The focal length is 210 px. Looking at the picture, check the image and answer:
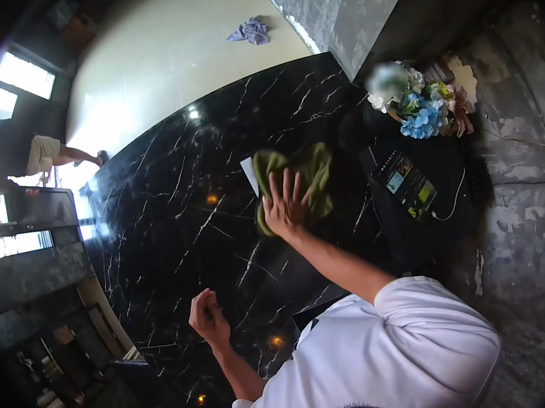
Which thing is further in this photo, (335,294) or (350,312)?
(335,294)

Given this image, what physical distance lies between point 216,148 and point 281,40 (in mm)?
1684

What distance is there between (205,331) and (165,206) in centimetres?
42.3

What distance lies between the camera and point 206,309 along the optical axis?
0.382m

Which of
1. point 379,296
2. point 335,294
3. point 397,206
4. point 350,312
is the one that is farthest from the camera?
point 335,294

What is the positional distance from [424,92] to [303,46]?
1.574 m

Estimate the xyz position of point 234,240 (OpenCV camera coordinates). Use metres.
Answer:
(-0.110, 0.105, 0.600)

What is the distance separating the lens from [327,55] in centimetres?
59.0

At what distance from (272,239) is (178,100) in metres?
1.531

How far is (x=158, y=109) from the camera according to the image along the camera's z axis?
1.475 meters

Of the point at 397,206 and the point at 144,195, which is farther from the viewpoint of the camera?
the point at 144,195

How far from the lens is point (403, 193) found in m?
0.459

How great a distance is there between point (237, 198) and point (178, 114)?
1.197 feet

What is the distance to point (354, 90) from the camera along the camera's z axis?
579mm

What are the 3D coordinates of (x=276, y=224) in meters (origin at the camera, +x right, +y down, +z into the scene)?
(0.011, 0.054, 0.544)

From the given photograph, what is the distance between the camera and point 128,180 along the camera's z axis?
639 mm

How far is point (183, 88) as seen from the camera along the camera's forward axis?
1.516 m

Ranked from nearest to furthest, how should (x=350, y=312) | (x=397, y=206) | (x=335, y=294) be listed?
(x=350, y=312) → (x=397, y=206) → (x=335, y=294)

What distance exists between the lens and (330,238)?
0.581 meters

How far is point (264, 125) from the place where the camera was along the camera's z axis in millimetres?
595

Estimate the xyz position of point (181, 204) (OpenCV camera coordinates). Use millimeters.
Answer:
(-288, 2, 616)

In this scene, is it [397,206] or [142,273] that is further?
[142,273]

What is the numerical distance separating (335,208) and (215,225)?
35.2 cm
